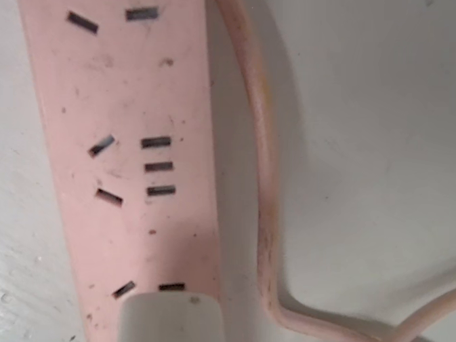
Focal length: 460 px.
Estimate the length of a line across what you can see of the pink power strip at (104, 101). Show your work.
True span ≈ 4.3 cm
Opposite edges: (42, 114), (208, 82)
Span in the image = √((208 − 42)² + (114 − 82)²) = 169 px
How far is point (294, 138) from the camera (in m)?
0.160
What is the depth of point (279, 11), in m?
0.143
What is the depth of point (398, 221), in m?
0.181
